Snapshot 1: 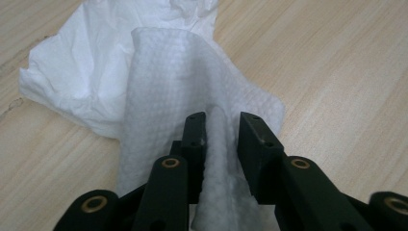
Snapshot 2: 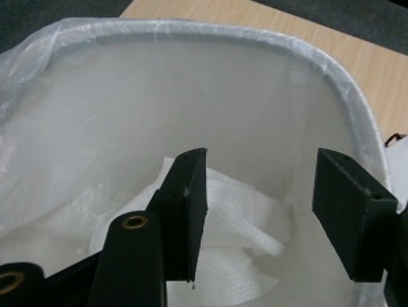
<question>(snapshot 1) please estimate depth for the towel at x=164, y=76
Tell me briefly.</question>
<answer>I'd say 10.0 cm.</answer>
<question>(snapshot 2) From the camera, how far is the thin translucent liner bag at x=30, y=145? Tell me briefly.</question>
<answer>Close to 17.7 cm.</answer>
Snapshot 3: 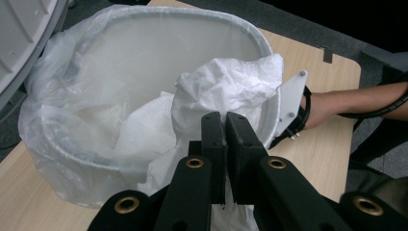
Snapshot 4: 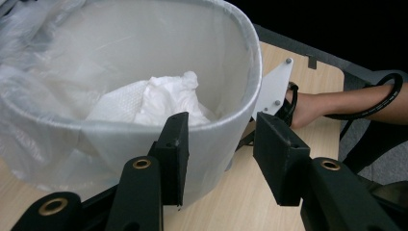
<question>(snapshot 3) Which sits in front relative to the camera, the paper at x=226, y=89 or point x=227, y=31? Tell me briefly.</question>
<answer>The paper at x=226, y=89, it seems.</answer>
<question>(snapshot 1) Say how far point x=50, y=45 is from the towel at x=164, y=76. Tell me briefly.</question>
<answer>That's roughly 5.5 cm.</answer>
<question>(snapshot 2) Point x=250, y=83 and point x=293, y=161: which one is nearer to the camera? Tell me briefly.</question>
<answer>It's point x=250, y=83.</answer>
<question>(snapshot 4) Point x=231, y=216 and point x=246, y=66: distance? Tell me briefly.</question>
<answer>Straight line: 24.9 cm.</answer>
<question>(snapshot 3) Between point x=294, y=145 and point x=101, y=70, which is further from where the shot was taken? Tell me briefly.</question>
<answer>The more distant is point x=294, y=145.</answer>
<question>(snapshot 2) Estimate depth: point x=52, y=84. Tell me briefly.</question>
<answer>Maybe 18.2 cm.</answer>
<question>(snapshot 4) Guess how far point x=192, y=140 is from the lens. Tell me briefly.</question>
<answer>Close to 14.2 cm.</answer>
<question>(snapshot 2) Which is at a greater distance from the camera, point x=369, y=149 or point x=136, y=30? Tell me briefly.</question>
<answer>Point x=136, y=30 sits farther back.</answer>
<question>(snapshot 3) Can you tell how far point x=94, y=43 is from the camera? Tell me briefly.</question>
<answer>About 22.0 cm.</answer>
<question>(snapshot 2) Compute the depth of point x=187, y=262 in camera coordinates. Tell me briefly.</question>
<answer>Around 7.8 cm.</answer>
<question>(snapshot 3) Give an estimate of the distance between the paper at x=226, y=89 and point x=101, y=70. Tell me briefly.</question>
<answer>Looks like 18.1 cm.</answer>
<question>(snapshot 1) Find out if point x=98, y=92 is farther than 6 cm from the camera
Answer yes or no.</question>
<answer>Yes</answer>
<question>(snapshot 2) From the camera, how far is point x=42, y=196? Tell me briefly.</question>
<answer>Depth: 18.0 cm.</answer>
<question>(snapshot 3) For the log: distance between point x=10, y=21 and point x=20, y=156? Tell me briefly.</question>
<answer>Looks like 35.4 cm.</answer>
